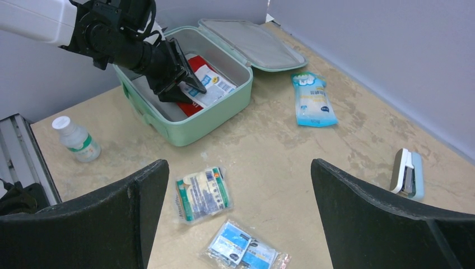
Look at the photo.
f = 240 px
**Looking at the light-blue packet at (313, 109), how wide is it (millimetres)? Answer in JSON.**
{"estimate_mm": 80}

**Need depth of the light-blue packet at (313, 109) from the camera. In millimetres, please. Answer in JSON.**
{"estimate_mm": 567}

**Give the depth of the mint-green medicine kit at (234, 44) relative to the camera. In millimetres, please. Answer in JSON.**
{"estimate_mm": 559}

